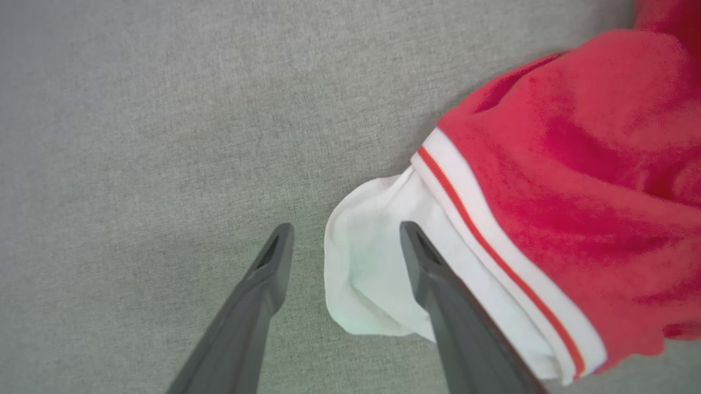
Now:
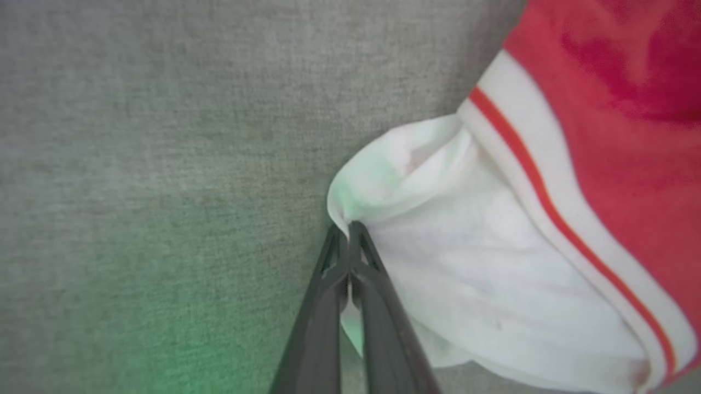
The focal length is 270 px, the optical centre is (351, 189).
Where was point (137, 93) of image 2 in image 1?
[296, 199]
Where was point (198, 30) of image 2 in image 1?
[321, 163]
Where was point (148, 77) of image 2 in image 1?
[300, 191]
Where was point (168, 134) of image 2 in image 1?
[313, 217]
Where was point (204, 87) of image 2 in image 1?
[328, 191]
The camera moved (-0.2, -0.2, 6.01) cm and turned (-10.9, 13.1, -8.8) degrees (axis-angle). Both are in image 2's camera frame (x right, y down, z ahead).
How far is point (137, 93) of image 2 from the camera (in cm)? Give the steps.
Same point in image 1: (296, 199)
Lens distortion: too large to triangulate
Depth by eye ≈ 6.8 cm
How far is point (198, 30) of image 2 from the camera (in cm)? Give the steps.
Same point in image 1: (321, 163)
Lens distortion: small
With the camera's turn undone = (321, 163) rotated by (10.9, -13.1, 8.8) degrees = (262, 97)
Shift in y = 97 − 30 = 67 px
Pixels from centre = 97 − 189 = -92 px
Depth = (focal length × move down − pixels from centre × move ahead) ÷ shift = (270 × (-0.2) − (-92) × 6.01) ÷ 67 = (-54 − (-552.92)) ÷ 67 = 498.92 ÷ 67 = 7.4 cm
